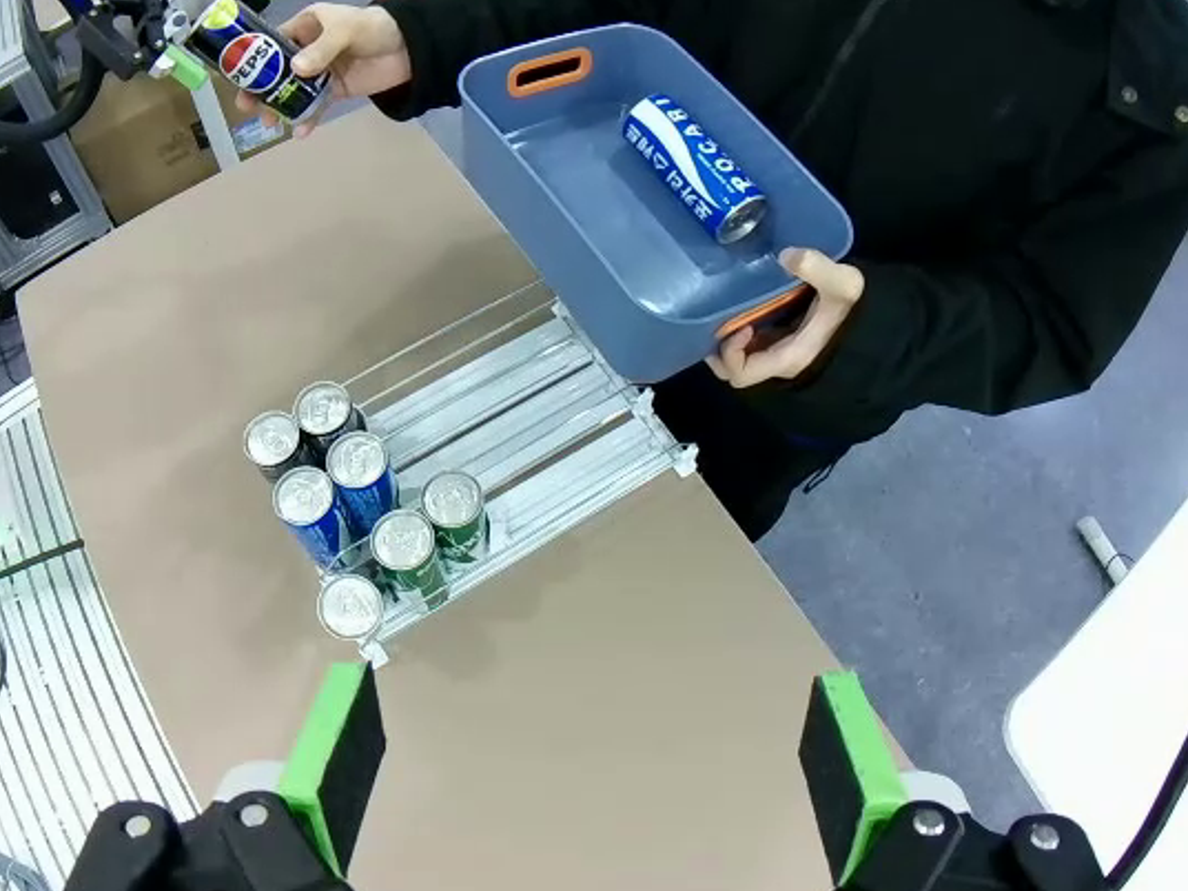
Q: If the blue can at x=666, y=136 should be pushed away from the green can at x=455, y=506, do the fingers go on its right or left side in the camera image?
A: left
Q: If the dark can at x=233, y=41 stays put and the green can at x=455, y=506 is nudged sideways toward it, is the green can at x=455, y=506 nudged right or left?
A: left
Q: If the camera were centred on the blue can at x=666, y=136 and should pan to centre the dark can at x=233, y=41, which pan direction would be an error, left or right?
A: right
